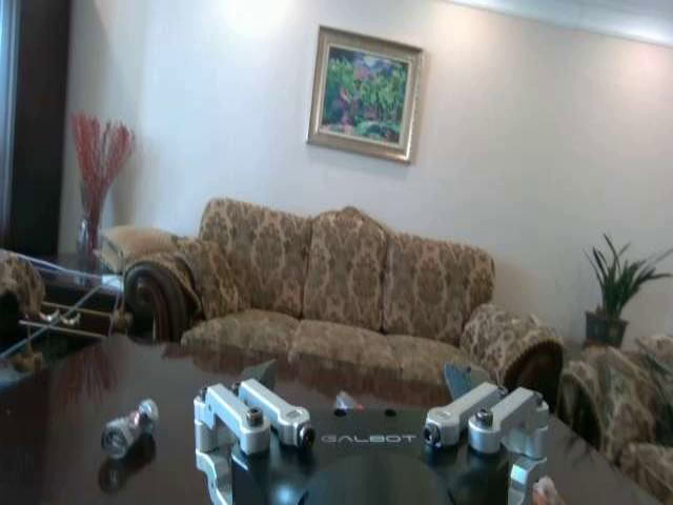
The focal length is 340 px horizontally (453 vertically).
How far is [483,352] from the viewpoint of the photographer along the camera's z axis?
1992 millimetres

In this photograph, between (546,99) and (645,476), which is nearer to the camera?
(645,476)

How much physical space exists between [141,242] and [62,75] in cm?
126.3

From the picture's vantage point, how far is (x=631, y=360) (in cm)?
153.2

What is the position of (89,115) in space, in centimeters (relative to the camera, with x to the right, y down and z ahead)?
(-191.7, -81.0, 258.7)

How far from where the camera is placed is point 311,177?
104.70 inches

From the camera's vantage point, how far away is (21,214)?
2.276 metres

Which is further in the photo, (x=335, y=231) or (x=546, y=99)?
(x=546, y=99)

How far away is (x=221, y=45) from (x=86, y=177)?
1197mm

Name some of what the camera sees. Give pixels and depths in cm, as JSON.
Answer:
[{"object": "gilt-framed landscape painting", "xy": [364, 94], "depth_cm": 263.5}]

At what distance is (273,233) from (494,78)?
193.6cm

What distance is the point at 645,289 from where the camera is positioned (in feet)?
9.076

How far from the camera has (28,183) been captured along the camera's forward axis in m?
2.307

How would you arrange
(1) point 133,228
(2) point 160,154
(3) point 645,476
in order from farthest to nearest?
(2) point 160,154 → (1) point 133,228 → (3) point 645,476

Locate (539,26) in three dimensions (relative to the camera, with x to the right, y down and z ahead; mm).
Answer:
(1565, -1357, 2677)

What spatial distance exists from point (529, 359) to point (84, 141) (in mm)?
2991

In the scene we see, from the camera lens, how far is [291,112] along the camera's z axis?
2.632m

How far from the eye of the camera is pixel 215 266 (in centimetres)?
198.7
